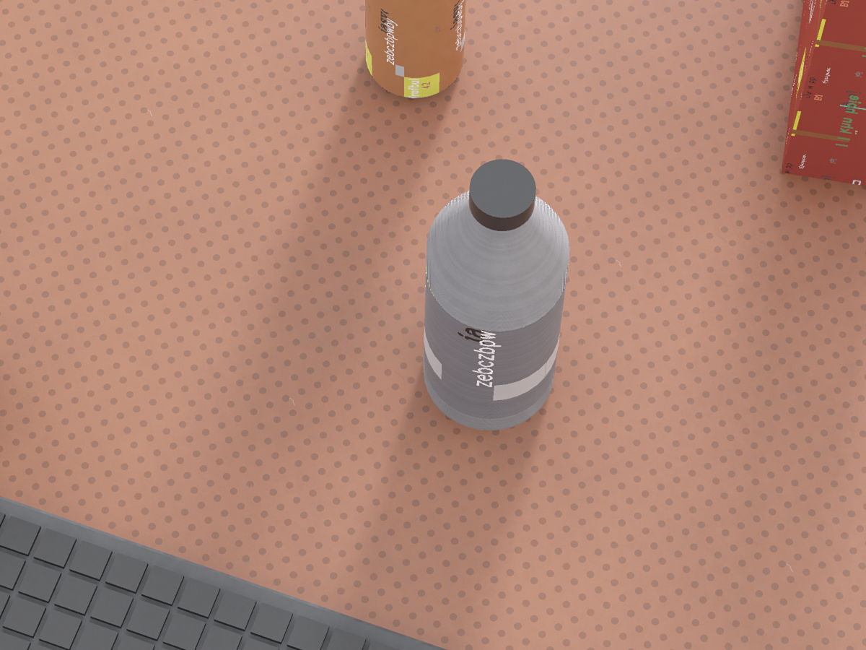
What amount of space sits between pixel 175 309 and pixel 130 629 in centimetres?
18.2

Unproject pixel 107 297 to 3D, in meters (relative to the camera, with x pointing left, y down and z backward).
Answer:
(0.169, -0.014, -1.416)

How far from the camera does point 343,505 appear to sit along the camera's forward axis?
136.8 centimetres

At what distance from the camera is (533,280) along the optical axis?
125.8cm

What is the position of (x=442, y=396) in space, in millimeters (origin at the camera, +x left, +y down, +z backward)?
(-5, 36, -1374)

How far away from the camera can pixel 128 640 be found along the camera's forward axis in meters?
1.32

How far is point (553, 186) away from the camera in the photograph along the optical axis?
4.752ft

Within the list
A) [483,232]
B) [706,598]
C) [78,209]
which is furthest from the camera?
[78,209]

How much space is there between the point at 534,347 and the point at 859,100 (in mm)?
217

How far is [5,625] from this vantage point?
1320 millimetres

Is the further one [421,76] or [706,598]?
[421,76]

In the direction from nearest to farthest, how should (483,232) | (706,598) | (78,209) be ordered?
1. (483,232)
2. (706,598)
3. (78,209)

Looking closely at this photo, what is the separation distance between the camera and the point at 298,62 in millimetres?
1479

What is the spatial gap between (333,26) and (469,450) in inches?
10.29

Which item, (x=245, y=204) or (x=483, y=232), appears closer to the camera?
(x=483, y=232)

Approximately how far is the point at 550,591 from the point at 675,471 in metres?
0.09

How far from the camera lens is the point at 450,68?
1.45 m

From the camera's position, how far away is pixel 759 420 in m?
1.39

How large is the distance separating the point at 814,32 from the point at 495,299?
0.23 m

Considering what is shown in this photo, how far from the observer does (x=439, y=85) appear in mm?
1461

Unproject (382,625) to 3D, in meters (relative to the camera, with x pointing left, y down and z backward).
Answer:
(0.025, 0.148, -1.341)

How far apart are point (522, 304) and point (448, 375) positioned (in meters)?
0.10
